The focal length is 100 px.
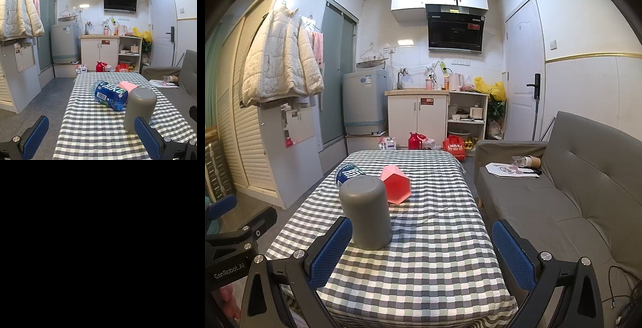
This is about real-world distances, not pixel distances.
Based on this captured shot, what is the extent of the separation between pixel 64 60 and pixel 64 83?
46.2cm

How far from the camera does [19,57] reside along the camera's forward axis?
3.178ft

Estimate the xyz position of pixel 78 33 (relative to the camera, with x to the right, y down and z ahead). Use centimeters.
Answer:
(-39.1, -94.7, 195.9)

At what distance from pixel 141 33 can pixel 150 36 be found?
0.197 m

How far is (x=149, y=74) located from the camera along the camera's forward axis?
3.582ft

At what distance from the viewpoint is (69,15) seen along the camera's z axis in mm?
2017

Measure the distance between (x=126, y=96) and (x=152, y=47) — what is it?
2.184 meters

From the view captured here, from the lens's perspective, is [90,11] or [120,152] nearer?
[120,152]

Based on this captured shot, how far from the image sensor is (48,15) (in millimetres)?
1612

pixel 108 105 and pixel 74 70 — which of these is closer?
pixel 108 105

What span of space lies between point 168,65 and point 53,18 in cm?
244.4

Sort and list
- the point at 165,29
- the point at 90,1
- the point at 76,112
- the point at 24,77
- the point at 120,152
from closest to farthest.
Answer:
the point at 120,152 < the point at 76,112 < the point at 24,77 < the point at 165,29 < the point at 90,1

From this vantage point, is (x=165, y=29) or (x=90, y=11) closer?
(x=165, y=29)

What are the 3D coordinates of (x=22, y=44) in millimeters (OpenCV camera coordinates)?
(-908, -449, 968)

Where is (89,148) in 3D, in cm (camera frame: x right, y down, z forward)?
(-1.7, 14.8, 18.9)

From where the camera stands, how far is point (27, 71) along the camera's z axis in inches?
44.54

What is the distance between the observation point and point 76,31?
1.849m

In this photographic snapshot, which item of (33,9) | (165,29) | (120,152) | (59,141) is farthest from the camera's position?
(165,29)

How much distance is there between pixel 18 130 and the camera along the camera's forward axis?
70.8cm

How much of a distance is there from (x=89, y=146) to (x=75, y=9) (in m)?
2.558

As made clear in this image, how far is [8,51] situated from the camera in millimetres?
757

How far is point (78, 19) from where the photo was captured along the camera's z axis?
2043mm

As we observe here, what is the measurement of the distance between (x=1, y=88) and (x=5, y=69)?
0.960 feet
